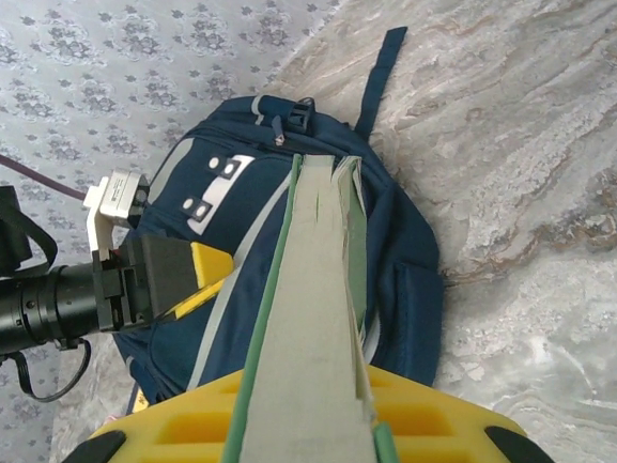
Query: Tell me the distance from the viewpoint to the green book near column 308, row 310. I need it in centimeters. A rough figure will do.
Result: 8 cm
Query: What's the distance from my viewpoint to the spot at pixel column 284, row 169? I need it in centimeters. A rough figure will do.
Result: 38 cm
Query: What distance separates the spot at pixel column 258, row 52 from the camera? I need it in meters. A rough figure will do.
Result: 0.58 m
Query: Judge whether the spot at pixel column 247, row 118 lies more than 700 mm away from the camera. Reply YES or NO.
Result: NO
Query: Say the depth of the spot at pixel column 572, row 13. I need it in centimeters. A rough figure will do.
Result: 32 cm
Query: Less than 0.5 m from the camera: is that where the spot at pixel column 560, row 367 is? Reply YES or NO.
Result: YES
